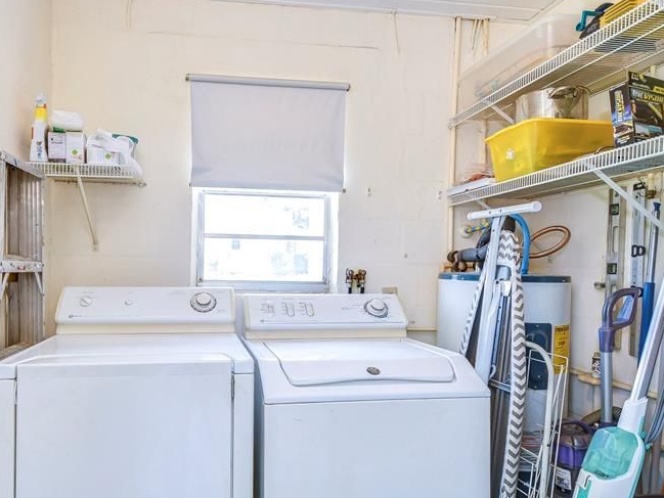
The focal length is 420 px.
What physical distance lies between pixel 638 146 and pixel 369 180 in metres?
1.16

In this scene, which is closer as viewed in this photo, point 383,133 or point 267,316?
point 267,316

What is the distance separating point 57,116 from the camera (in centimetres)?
163

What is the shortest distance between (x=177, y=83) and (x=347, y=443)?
1.87 metres

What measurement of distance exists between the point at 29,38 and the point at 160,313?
133cm

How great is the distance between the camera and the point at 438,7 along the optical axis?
2.44 m

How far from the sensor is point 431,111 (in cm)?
252

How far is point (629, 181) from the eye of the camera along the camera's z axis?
2016mm

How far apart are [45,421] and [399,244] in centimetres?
188

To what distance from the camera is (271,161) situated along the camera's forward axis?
7.27 ft

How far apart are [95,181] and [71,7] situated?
0.88 meters

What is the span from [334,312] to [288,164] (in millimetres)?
835

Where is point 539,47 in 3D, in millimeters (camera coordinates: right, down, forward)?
(864, -867, 2044)

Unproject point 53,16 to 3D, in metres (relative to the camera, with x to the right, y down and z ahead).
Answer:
(-1.39, -1.16, 1.93)

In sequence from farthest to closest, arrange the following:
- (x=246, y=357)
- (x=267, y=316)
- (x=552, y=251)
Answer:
(x=552, y=251) → (x=267, y=316) → (x=246, y=357)

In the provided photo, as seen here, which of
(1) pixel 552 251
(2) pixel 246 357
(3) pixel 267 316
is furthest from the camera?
(1) pixel 552 251

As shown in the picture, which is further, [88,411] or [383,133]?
[383,133]

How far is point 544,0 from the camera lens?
8.06 ft

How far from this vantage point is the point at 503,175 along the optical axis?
2095mm

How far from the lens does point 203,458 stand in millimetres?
1226

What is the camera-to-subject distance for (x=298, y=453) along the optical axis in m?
1.30

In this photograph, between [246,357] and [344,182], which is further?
[344,182]

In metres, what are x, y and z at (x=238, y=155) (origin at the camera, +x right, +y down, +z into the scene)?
(-0.50, -0.49, 2.16)
